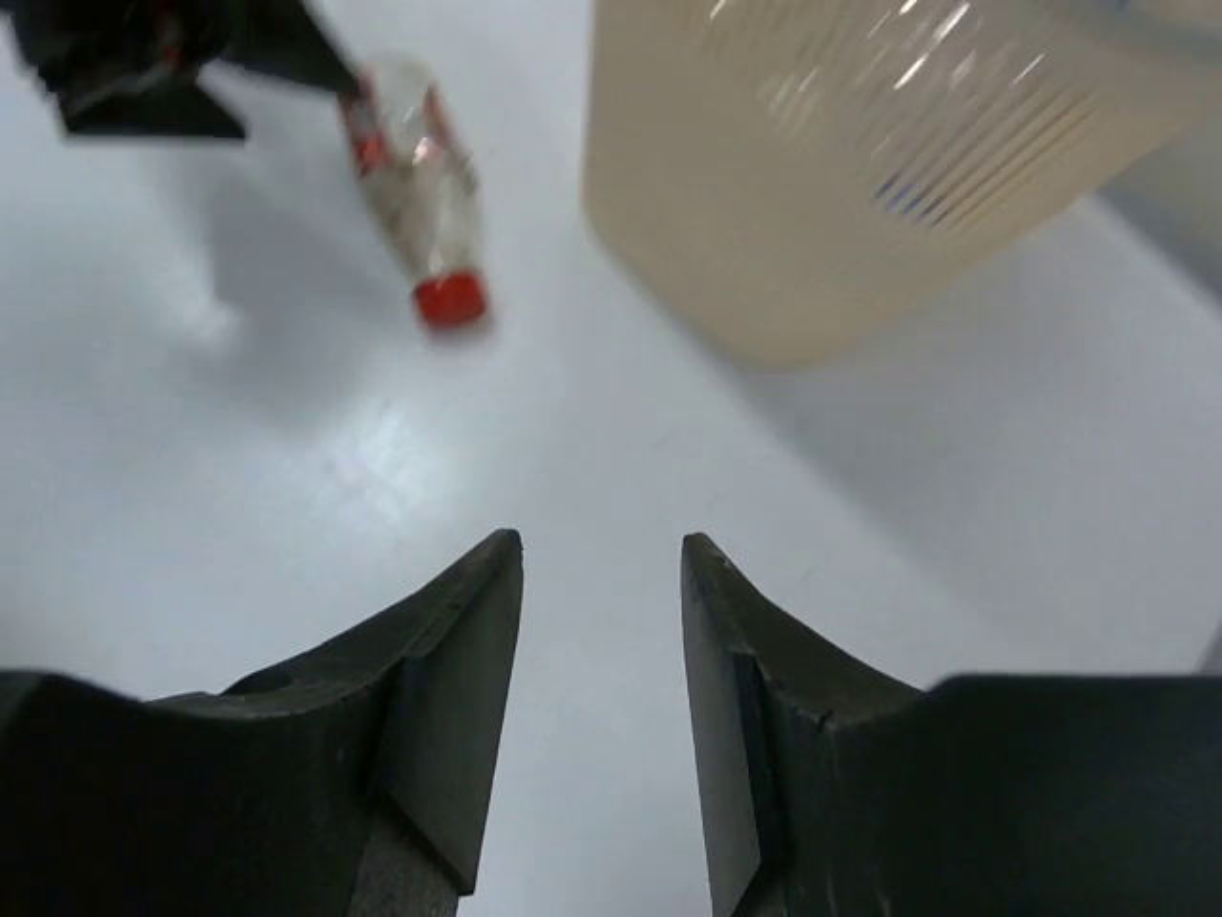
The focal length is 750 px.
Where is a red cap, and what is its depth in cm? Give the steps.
Location: (451, 300)
Endpoints: (420, 311), (482, 290)
Span in pixels = √((482 - 420)² + (311 - 290)²) = 65 px
Real span ≈ 3.5 cm
Depth = focal length × real span / span in pixels = 750 × 3.5 / 65 = 40.4 cm
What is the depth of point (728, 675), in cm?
8.1
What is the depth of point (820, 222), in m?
0.304
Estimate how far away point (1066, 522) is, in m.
0.467
